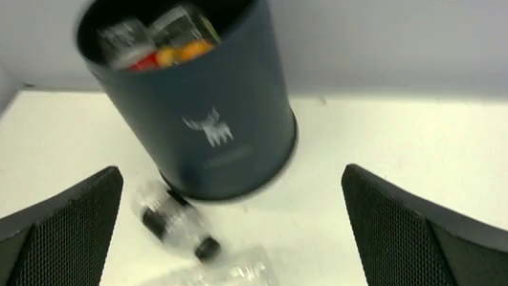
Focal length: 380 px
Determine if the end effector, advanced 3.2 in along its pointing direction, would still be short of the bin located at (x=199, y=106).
yep
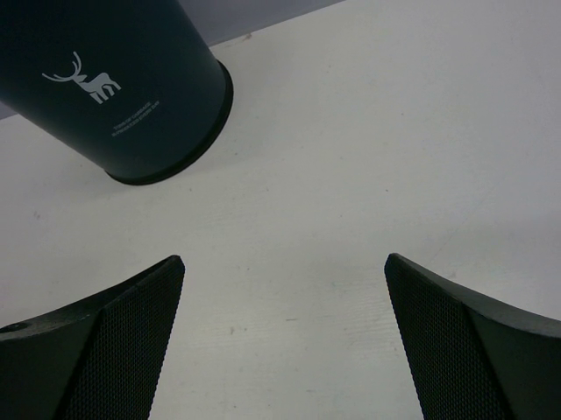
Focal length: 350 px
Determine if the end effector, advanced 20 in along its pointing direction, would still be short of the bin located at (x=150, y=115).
nope
